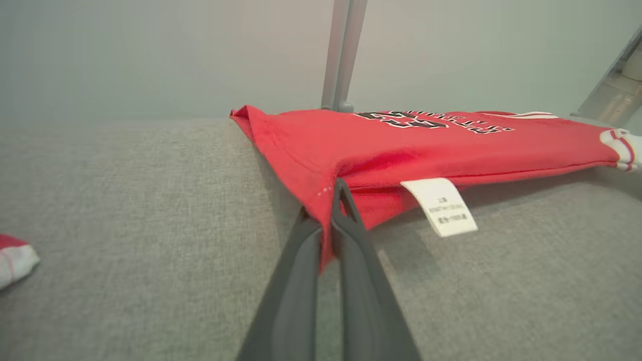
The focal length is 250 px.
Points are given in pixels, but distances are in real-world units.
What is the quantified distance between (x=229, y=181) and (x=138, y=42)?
363 mm

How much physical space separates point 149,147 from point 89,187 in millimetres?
46

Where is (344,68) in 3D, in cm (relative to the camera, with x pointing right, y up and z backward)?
(5.1, 22.2, -52.3)

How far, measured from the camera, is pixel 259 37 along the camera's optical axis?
420mm

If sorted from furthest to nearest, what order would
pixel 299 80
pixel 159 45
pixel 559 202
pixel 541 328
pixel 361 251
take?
1. pixel 299 80
2. pixel 159 45
3. pixel 559 202
4. pixel 541 328
5. pixel 361 251

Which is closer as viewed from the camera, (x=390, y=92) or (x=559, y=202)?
(x=559, y=202)

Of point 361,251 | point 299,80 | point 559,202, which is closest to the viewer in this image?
point 361,251

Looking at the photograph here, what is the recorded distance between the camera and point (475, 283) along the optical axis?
123mm

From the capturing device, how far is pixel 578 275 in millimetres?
134

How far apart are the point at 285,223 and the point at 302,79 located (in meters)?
0.424

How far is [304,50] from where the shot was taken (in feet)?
1.518

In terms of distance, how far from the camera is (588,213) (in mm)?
178

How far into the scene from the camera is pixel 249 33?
41.0 cm

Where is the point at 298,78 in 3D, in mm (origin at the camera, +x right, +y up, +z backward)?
(-44, 190, -497)

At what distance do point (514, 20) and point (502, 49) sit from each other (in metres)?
0.071

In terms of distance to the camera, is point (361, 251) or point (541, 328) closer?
point (361, 251)

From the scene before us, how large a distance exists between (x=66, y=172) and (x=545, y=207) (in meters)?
0.327

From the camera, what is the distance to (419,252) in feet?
0.437

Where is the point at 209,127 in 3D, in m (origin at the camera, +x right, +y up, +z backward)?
(-0.093, 0.038, -0.207)

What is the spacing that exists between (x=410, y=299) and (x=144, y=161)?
18.0 centimetres

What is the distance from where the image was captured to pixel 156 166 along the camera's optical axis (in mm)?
161

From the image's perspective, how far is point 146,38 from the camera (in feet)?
1.188

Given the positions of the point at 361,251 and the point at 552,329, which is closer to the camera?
the point at 361,251
